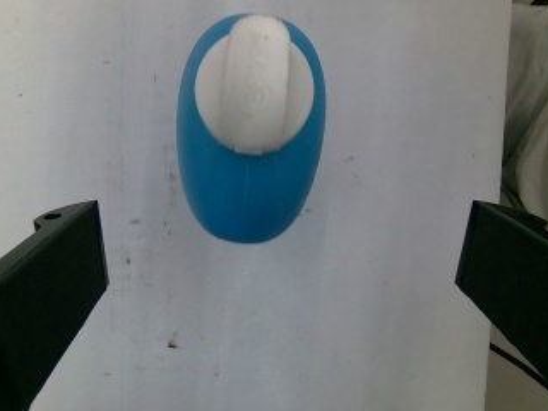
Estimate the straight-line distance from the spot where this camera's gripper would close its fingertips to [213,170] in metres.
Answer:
0.03

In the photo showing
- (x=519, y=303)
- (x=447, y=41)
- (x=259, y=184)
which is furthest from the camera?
(x=447, y=41)

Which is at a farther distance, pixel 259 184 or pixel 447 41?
pixel 447 41

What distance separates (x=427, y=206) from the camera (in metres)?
0.30

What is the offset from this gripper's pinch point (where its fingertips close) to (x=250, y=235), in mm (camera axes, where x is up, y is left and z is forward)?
(-4, 11, 28)

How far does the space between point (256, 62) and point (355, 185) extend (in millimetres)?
218

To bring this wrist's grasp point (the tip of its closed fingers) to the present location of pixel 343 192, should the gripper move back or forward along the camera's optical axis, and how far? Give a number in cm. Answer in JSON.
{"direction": "forward", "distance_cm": 18.4}

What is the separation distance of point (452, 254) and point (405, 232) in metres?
0.04

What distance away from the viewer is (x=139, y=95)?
28.0 cm

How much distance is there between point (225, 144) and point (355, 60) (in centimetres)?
22.4

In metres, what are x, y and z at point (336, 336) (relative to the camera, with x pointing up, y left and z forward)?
(-0.105, -0.050, 0.303)

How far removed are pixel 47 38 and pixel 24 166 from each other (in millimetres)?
100

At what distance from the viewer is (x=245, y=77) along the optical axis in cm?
9.3

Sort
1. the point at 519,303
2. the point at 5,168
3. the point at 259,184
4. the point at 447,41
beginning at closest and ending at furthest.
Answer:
1. the point at 519,303
2. the point at 259,184
3. the point at 5,168
4. the point at 447,41

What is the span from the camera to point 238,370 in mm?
297

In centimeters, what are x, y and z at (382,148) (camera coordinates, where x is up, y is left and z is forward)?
(4.5, -8.5, 29.9)

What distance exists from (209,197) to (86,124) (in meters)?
0.20

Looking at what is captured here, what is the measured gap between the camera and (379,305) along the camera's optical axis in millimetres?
305

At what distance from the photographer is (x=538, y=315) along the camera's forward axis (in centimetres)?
7.9

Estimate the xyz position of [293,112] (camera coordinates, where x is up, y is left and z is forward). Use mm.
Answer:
(26, -5, 102)

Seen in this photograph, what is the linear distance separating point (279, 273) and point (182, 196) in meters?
0.10

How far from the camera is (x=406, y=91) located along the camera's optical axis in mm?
299

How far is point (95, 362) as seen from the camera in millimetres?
286

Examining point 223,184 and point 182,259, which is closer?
point 223,184

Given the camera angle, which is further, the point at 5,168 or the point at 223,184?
the point at 5,168

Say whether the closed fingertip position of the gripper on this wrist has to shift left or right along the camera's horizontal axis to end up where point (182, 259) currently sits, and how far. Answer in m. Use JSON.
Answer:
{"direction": "left", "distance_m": 0.074}

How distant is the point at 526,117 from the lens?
44.3 centimetres
